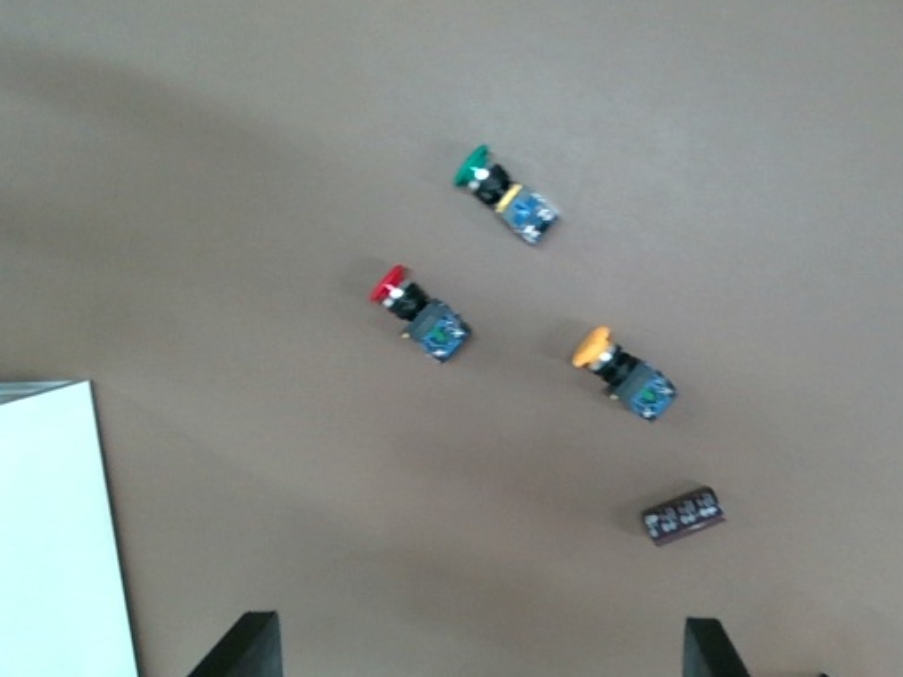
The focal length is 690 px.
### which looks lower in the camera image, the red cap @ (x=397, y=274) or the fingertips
the fingertips

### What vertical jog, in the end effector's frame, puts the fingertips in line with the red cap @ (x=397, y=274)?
up: 10.1 centimeters

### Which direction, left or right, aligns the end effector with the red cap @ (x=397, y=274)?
left

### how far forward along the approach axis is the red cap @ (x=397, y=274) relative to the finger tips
about 38.1 centimeters

